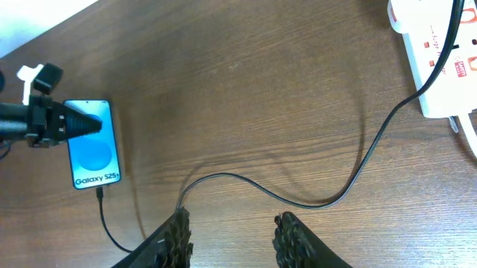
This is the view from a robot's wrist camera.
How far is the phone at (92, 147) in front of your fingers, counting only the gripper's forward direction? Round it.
30 cm
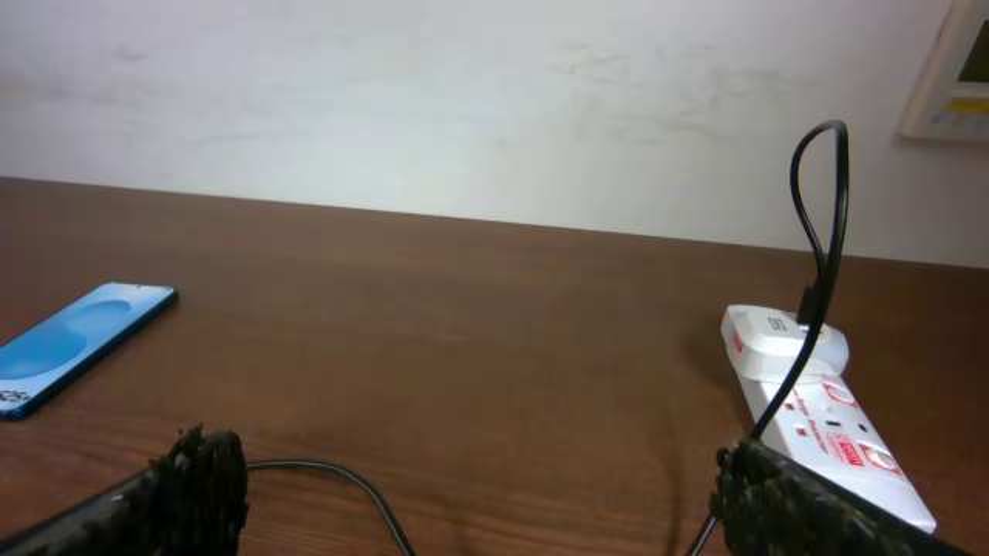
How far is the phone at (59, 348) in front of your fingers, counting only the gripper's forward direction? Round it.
24 cm
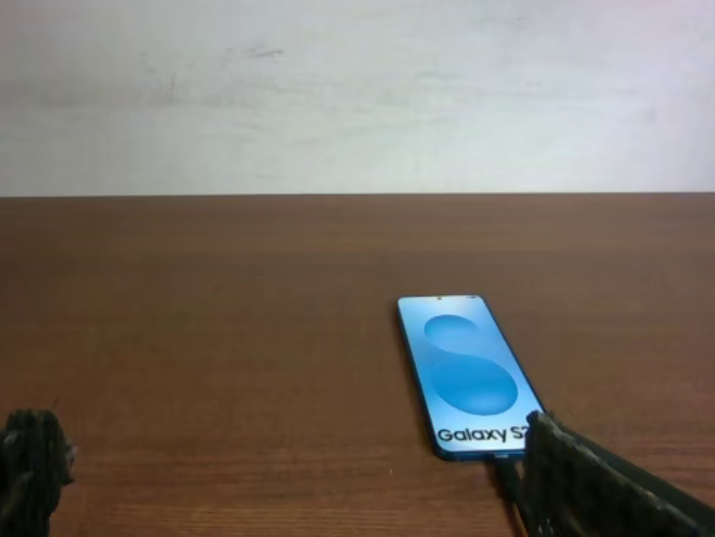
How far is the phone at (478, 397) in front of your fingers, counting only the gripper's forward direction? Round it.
18 cm
